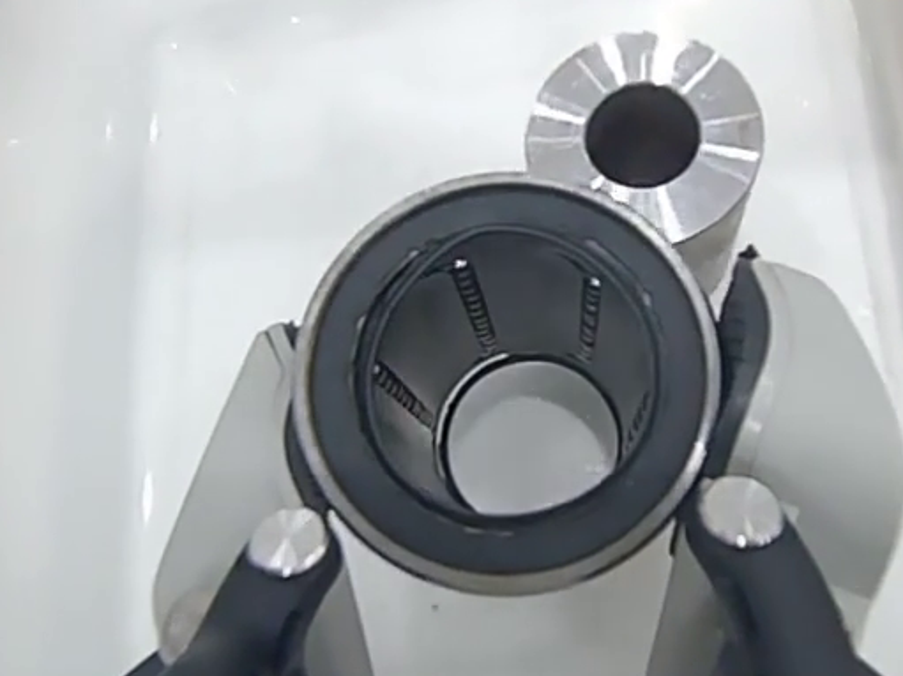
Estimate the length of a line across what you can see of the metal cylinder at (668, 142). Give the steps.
True size ≈ 3.8 cm
Opposite edges: (557, 67), (747, 196)
Size in the image = √((747 - 557)² + (196 - 67)²) = 230 px
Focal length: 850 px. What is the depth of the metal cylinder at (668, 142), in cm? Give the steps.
Depth = focal length × true size / size in the image = 850 × 3.8 / 230 = 14.0 cm
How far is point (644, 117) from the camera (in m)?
0.14
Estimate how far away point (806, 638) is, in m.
0.08
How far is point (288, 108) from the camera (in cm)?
20.4
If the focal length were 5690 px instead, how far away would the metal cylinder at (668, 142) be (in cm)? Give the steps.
Depth = focal length × true size / size in the image = 5690 × 3.8 / 230 = 94.0 cm
